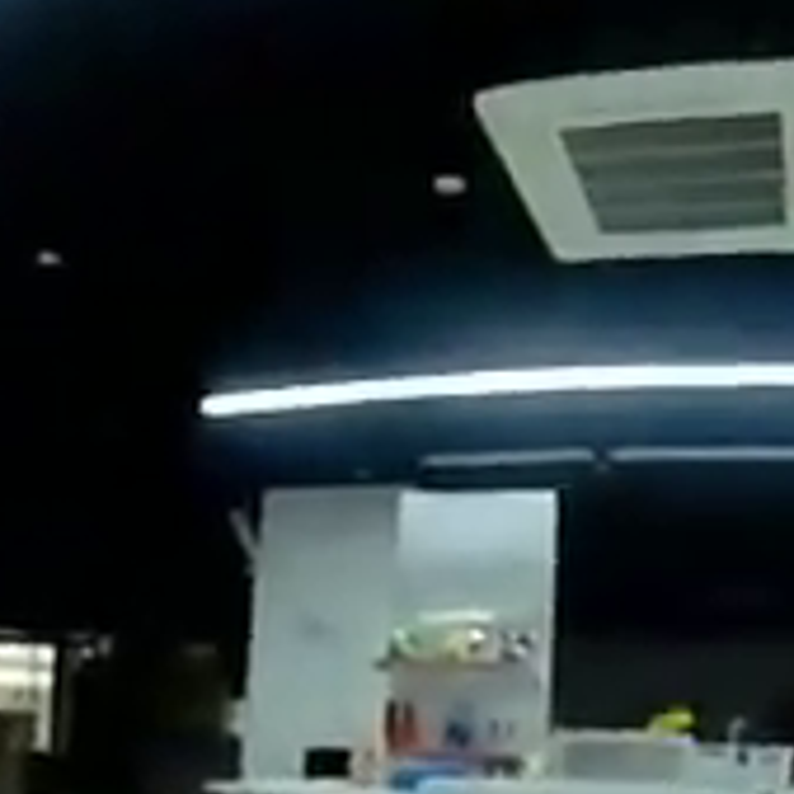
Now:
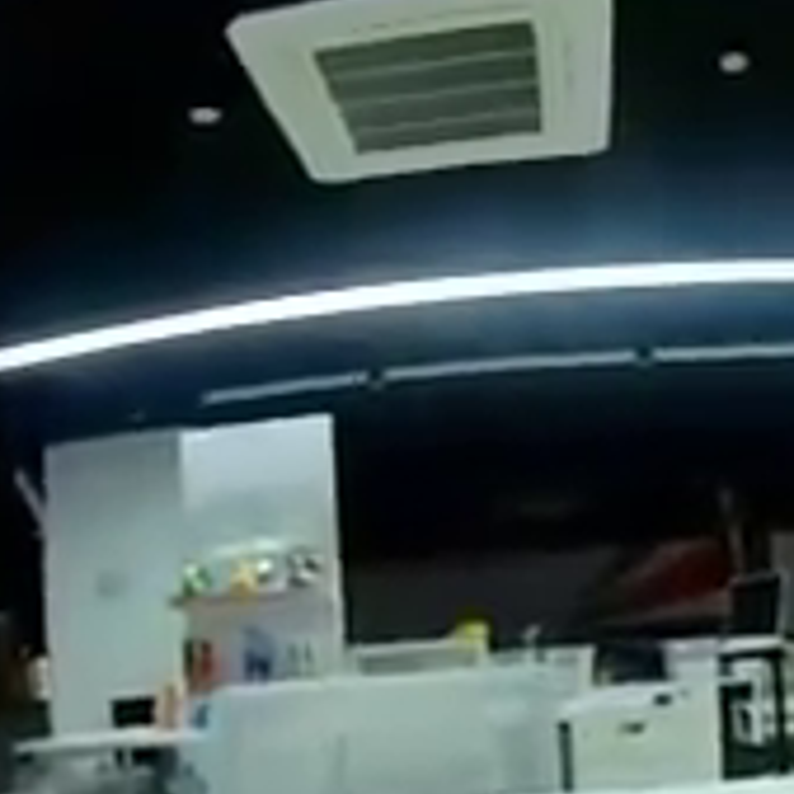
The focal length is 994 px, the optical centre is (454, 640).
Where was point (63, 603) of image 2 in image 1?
[268, 644]
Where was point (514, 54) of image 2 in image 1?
[760, 144]
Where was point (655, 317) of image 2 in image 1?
out of view
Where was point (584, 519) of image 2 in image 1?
out of view
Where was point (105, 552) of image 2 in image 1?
[315, 598]
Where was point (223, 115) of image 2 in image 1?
[467, 185]
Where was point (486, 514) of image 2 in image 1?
[699, 603]
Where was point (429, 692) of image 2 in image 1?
out of view
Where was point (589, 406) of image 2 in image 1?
out of view
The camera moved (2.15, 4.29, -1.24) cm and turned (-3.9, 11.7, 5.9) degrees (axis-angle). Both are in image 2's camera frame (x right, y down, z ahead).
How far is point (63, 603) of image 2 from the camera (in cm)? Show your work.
In image 1: (268, 644)
Lens distortion: too large to triangulate
Depth by eye ≈ 542.7 cm
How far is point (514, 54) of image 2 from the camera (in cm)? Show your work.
In image 1: (760, 144)
Lens distortion: too large to triangulate
Depth by eye ≈ 228.3 cm
